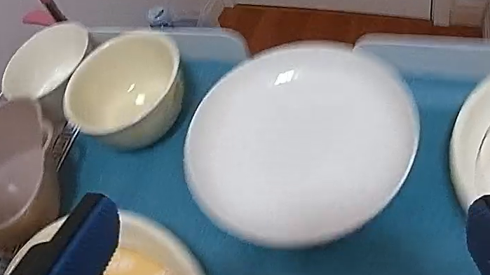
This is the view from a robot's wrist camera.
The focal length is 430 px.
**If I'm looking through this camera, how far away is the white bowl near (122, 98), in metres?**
Roughly 0.411 metres

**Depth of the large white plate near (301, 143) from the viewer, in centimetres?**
Roughly 35.0 centimetres

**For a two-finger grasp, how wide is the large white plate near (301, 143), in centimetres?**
Roughly 18.1 centimetres

